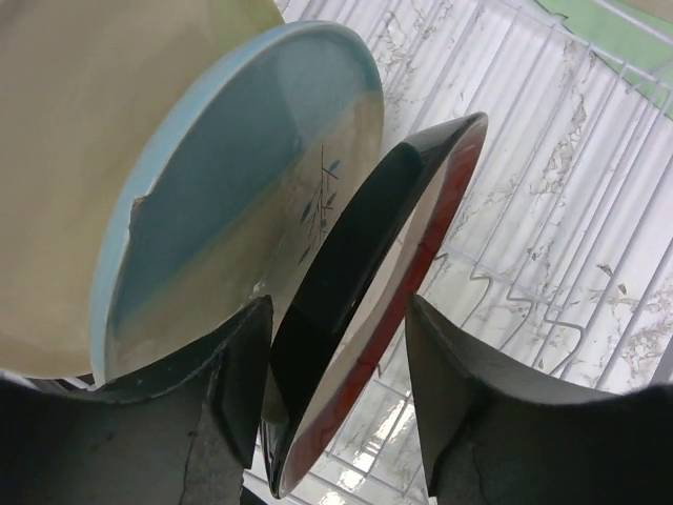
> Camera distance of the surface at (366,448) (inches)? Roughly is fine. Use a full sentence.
The surface at (366,448) appears at a camera distance of 12 in.
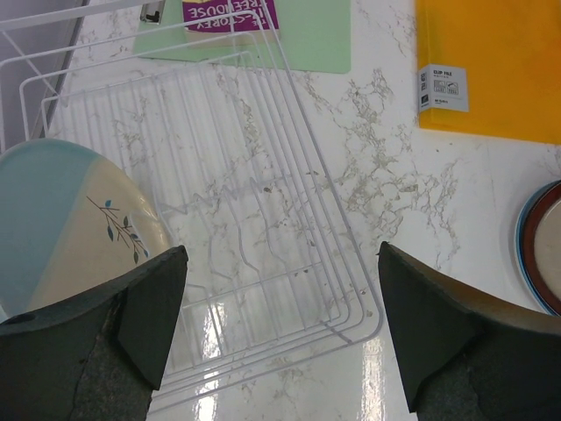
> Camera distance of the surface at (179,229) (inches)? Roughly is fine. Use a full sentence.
The surface at (179,229) appears at a camera distance of 16 in.
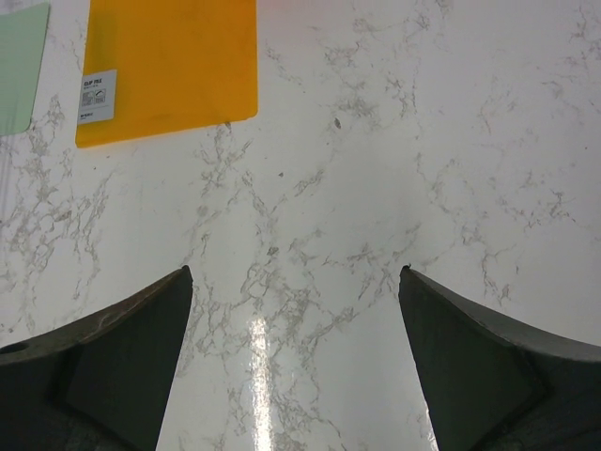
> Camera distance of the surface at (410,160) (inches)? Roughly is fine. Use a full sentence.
The surface at (410,160) appears at a camera distance of 14 in.
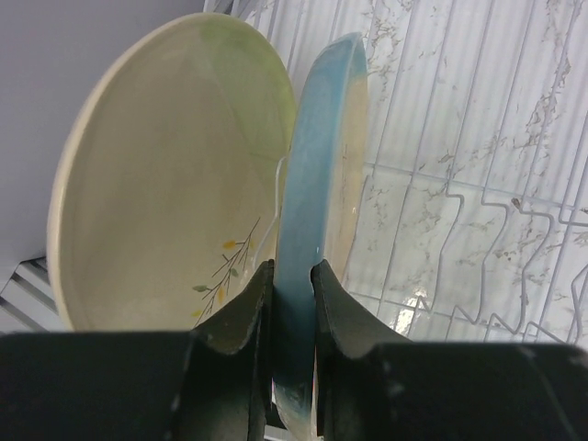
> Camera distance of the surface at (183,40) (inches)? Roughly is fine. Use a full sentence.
The surface at (183,40) appears at a camera distance of 6 in.
